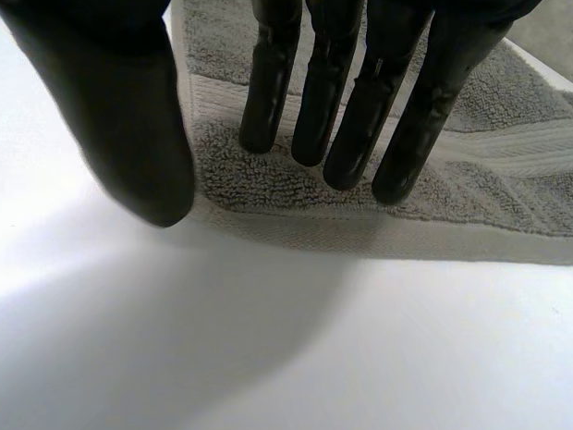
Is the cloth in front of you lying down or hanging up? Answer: It is lying down on the white surface.
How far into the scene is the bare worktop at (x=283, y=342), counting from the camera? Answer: ~4.5 in.
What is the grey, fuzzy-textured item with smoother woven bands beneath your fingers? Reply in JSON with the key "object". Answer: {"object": "towel"}
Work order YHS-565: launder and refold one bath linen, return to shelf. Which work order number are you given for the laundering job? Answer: YHS-565
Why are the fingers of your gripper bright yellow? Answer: They aren't yellow; they're black.
